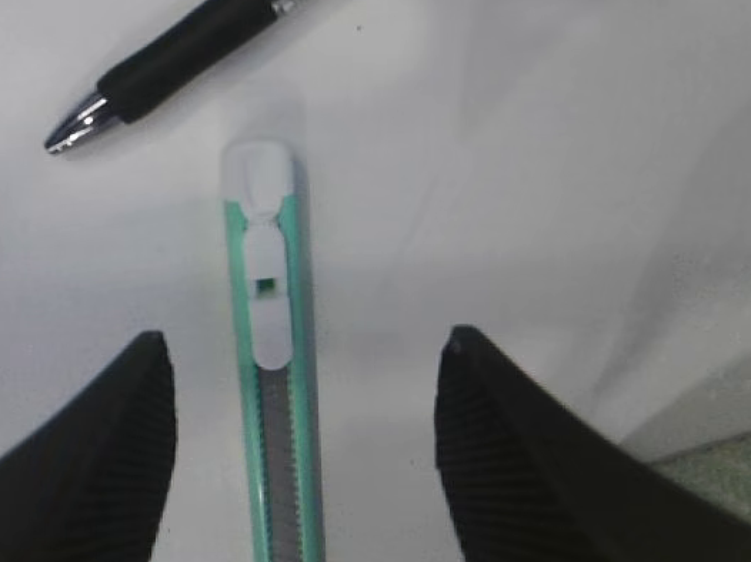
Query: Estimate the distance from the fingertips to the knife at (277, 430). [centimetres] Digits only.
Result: 5.0
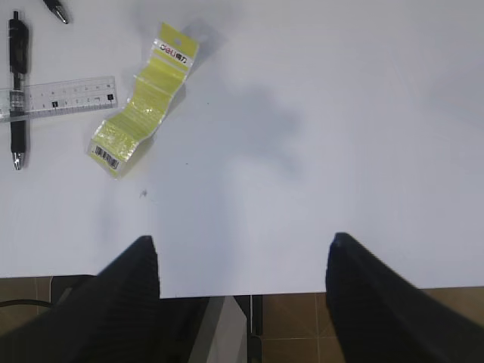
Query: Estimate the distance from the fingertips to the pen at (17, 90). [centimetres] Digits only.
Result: 32.0
